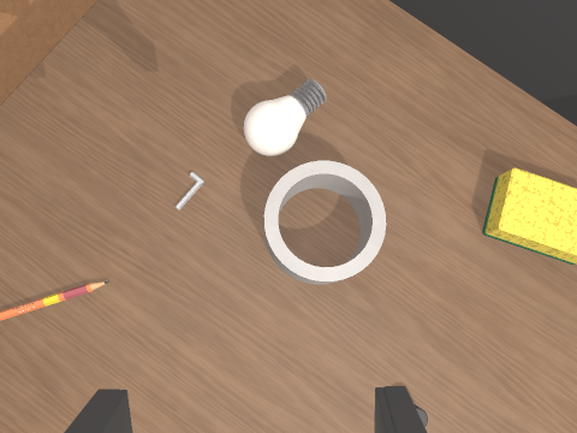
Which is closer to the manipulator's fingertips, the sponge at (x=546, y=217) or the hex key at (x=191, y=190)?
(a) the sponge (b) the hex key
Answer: b
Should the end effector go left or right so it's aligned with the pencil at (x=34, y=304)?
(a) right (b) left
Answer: b
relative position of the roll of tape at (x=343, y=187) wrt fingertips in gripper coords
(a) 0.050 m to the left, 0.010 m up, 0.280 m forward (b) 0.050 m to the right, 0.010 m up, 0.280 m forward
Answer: b
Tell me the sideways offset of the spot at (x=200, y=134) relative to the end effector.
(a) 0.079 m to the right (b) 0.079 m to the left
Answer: b
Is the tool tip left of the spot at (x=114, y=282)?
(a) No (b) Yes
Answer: a
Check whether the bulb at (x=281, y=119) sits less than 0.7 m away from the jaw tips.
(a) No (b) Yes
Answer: b
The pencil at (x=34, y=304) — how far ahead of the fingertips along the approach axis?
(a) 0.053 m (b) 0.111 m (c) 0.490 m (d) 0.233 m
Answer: d
